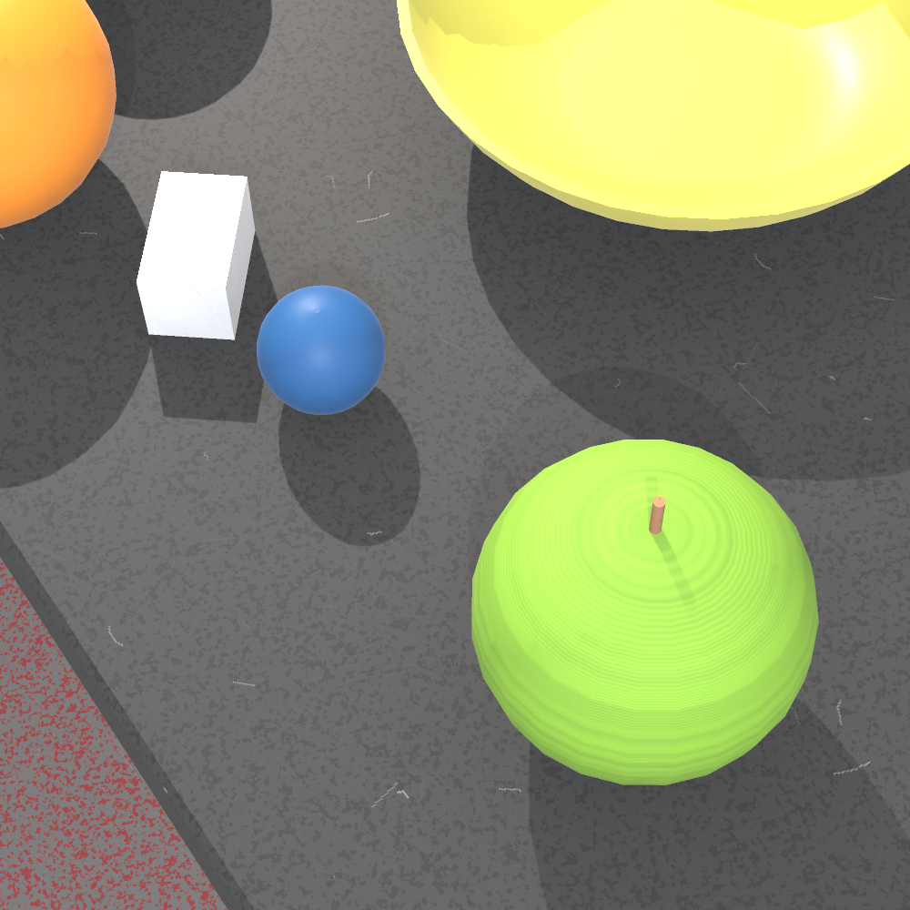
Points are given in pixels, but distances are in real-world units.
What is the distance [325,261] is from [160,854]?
87.5 cm

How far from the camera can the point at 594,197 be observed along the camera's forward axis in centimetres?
46.1

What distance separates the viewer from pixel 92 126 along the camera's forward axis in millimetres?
481

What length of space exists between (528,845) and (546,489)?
0.080m

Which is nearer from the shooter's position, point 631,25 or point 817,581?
point 817,581

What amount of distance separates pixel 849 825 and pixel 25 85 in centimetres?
25.9

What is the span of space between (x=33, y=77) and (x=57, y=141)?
1.7 centimetres

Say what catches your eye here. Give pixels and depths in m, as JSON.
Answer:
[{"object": "block", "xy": [197, 256], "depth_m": 0.476}]

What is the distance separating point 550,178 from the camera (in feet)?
1.524

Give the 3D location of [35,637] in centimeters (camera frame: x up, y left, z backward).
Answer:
(-13.3, 30.6, -139.1)

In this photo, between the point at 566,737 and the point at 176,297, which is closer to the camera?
the point at 566,737

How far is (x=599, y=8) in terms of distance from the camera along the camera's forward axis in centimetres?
54.7

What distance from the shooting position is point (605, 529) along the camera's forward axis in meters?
0.378

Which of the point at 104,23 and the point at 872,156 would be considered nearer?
the point at 872,156

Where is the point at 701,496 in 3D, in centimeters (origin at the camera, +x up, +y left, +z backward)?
(-0.8, -5.0, -38.3)

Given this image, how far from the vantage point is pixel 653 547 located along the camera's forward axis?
0.375m

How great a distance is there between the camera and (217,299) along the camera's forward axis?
47.5 cm

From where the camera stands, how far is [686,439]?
47.0 cm
